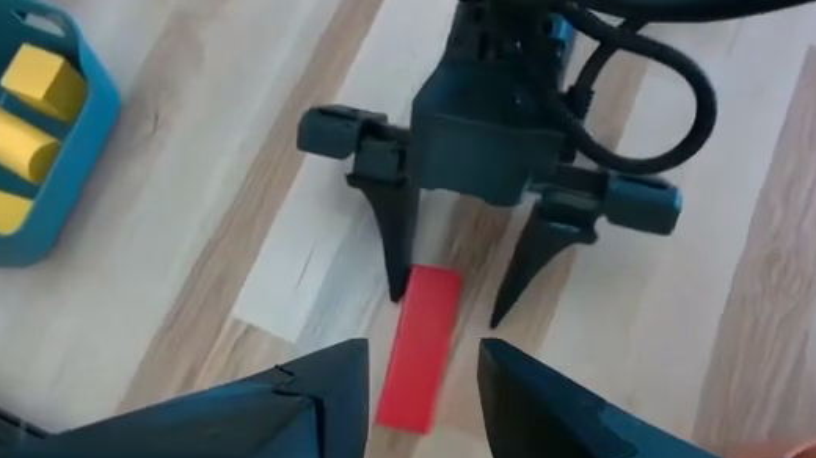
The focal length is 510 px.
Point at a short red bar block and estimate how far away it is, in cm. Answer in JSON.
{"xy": [429, 314], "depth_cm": 29.5}
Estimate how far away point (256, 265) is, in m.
0.311
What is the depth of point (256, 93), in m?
0.332
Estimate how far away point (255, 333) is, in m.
0.303
